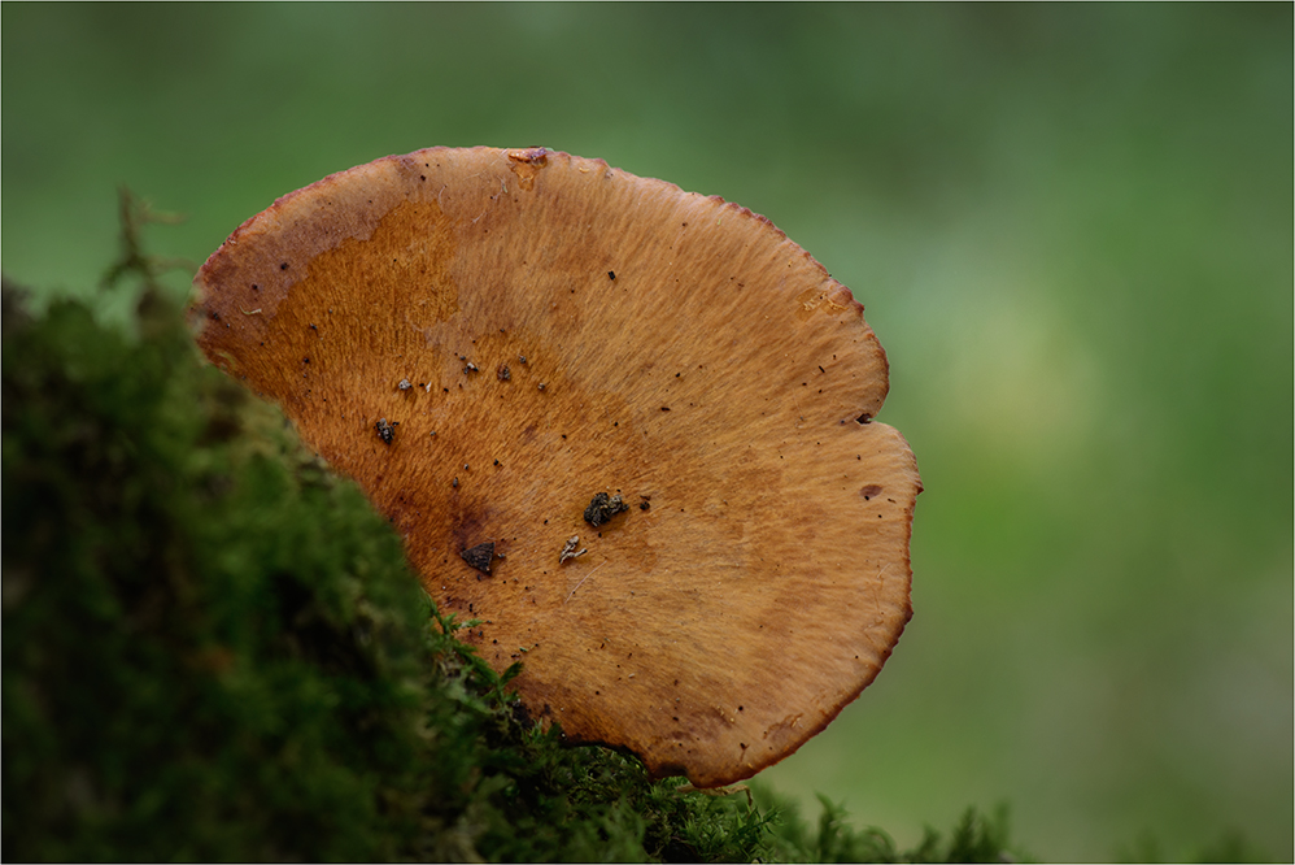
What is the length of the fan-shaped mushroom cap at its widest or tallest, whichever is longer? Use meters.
approximately 0.072m
